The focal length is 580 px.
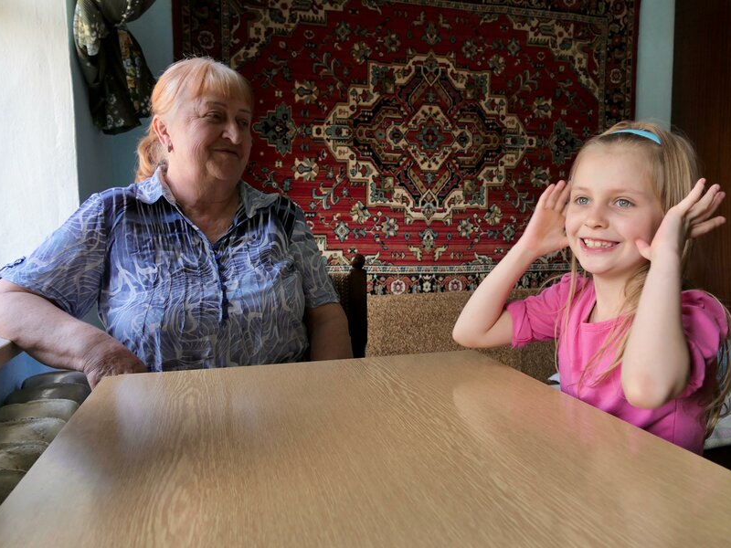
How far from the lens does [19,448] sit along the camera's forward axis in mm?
1261

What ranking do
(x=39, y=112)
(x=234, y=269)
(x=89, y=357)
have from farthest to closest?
(x=39, y=112), (x=234, y=269), (x=89, y=357)

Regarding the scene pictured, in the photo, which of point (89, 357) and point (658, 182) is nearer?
point (658, 182)

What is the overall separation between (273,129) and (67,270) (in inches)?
67.1

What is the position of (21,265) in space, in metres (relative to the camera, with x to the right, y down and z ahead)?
(-0.84, -0.02, 1.42)

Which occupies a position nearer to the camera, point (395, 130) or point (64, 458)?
point (64, 458)

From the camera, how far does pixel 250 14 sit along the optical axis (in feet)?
9.44

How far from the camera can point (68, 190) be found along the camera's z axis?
207 cm

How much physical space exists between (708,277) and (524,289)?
94 cm

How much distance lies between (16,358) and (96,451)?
1340 mm

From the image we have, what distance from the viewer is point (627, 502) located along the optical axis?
536 millimetres

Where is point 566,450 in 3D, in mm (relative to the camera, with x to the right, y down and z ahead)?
(232, 204, 660)

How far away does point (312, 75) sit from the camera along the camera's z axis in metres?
2.96

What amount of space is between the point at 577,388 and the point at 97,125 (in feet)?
6.82

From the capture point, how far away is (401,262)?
3141 millimetres

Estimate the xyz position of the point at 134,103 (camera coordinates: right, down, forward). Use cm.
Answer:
(-91, -67, 230)

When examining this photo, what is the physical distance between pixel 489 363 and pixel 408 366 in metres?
0.15

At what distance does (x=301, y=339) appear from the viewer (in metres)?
1.62

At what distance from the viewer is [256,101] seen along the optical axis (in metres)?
2.93

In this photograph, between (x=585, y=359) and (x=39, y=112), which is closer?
(x=585, y=359)

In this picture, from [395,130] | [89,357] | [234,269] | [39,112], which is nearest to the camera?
[89,357]

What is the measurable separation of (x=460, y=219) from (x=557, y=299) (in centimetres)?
199

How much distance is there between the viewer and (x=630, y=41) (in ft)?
11.1
